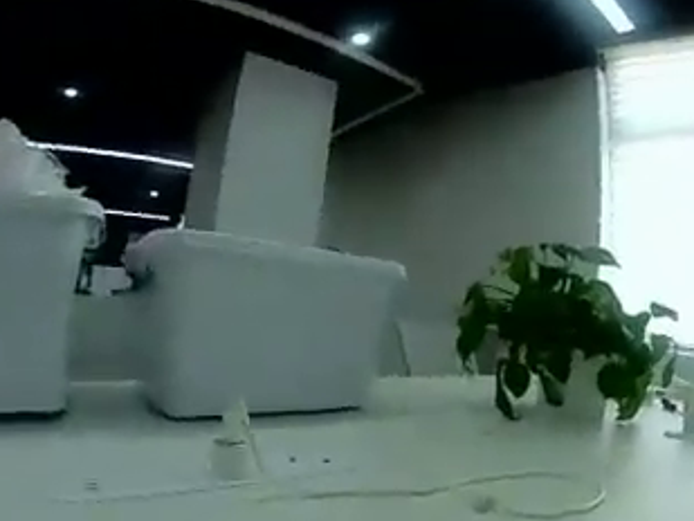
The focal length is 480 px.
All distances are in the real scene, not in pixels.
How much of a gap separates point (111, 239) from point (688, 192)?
5.447m

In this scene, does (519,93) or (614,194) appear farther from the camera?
(519,93)

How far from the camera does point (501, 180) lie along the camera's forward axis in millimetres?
3062

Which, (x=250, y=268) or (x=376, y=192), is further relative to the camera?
(x=376, y=192)

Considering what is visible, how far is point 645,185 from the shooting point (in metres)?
2.237

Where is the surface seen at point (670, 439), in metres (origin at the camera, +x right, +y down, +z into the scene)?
(0.527, 0.264, 0.599)

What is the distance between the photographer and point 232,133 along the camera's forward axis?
2982mm

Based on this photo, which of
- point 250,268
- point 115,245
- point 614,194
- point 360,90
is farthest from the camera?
point 115,245

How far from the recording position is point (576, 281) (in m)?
0.834

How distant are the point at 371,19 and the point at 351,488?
3191 mm

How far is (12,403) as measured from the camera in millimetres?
476

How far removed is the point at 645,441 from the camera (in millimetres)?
588

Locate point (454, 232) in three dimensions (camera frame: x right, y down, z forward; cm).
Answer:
(76.0, -21.4, 333.7)

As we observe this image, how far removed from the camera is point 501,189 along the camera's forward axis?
3045mm

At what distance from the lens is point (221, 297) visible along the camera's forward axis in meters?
0.604

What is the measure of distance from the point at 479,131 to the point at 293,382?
3057 millimetres

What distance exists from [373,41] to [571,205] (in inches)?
70.23

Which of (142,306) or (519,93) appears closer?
(142,306)

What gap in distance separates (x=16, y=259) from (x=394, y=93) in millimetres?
3756

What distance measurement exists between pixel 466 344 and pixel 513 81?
2893mm

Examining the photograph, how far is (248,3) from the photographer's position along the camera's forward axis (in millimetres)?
2662

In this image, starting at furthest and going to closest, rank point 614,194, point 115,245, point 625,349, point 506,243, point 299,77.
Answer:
point 115,245, point 299,77, point 506,243, point 614,194, point 625,349

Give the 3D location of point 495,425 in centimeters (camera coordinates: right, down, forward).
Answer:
(23.1, 25.2, 67.8)
